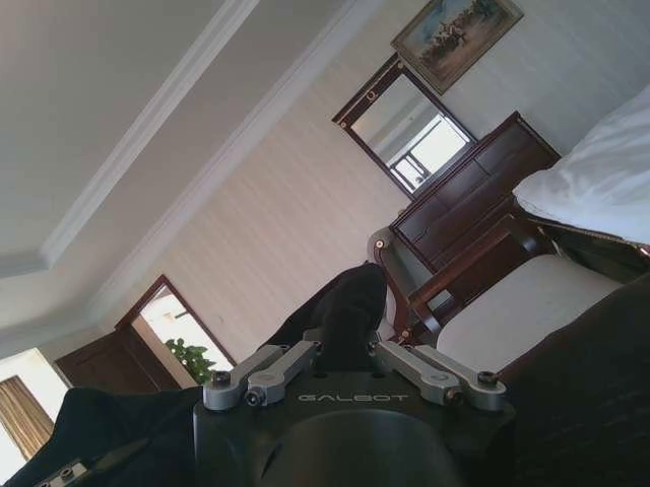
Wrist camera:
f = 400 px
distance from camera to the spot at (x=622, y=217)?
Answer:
Around 53.5 centimetres.
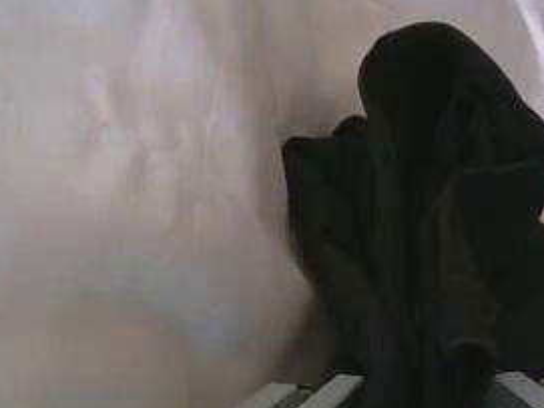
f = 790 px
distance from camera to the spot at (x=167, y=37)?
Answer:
Around 17.5 centimetres.
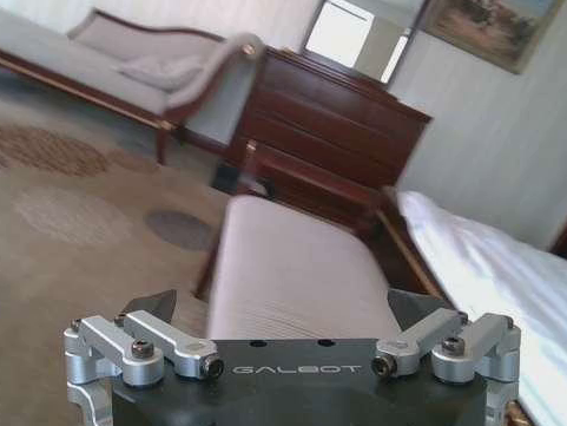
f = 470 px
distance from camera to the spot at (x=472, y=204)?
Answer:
Around 370.7 centimetres.
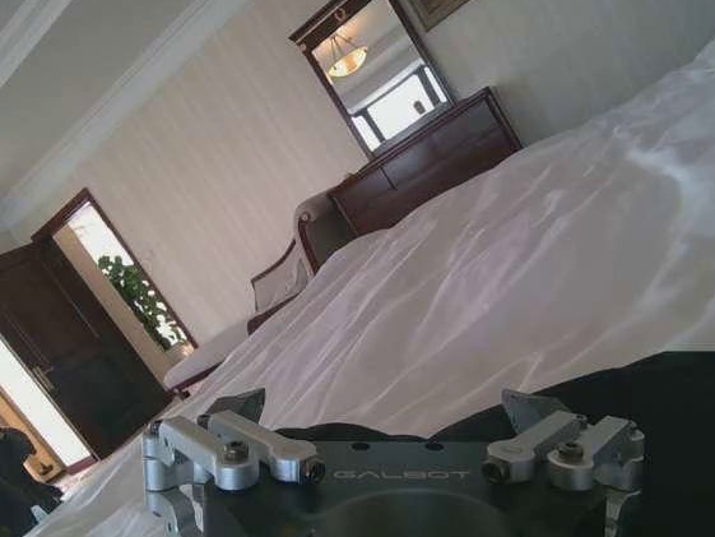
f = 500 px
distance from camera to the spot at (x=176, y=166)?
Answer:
Around 399.4 centimetres.
